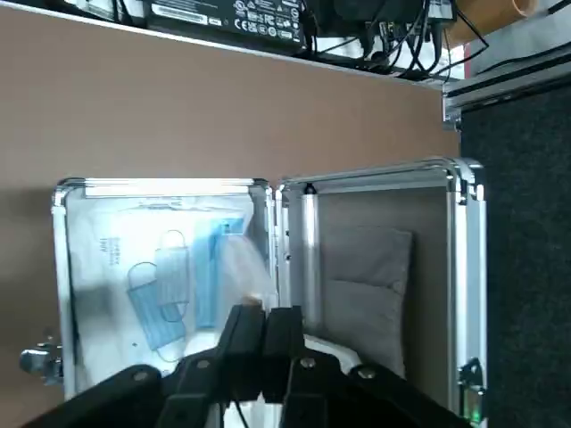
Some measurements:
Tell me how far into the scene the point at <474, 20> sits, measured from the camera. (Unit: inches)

approximately 21.8 inches

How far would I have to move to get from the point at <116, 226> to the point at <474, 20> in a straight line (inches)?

approximately 24.3 inches

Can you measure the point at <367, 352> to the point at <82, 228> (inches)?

approximately 8.9 inches

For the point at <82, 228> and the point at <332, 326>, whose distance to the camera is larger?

the point at <332, 326>

